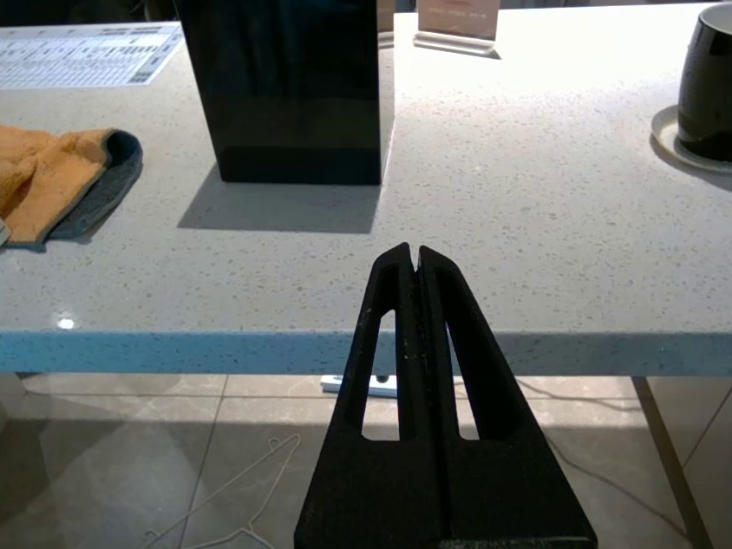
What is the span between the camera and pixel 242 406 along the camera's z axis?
55.78 inches

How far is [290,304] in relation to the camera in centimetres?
36.1

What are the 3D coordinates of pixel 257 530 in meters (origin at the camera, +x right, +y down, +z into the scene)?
(-0.233, 0.546, 1.175)

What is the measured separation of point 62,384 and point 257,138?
1.33 metres

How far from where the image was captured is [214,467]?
129.3 cm

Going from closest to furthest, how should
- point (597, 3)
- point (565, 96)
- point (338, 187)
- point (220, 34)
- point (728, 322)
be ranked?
point (728, 322), point (220, 34), point (338, 187), point (565, 96), point (597, 3)

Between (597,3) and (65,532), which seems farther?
(597,3)

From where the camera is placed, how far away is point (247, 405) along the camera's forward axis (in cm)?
141.6

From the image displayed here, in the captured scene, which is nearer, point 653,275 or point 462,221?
point 653,275

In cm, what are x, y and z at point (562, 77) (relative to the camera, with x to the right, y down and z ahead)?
(21.2, -21.3, 61.3)

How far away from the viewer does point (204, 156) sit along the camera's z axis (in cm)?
51.4

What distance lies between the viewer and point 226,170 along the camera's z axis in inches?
18.42

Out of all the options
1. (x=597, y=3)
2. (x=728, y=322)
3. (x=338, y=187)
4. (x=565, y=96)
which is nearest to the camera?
(x=728, y=322)

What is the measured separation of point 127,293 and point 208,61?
17.6 centimetres

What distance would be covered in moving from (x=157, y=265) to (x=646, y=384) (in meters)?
1.33

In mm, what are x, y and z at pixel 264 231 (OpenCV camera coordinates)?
(-76, -33, 423)

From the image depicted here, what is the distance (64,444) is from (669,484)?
1422 mm

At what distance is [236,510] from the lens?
1211 mm

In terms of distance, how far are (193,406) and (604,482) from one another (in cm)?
99.8

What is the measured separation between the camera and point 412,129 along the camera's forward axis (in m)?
0.54

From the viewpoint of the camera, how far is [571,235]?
1.328 ft

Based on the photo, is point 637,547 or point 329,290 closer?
point 329,290

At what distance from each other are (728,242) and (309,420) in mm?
1127
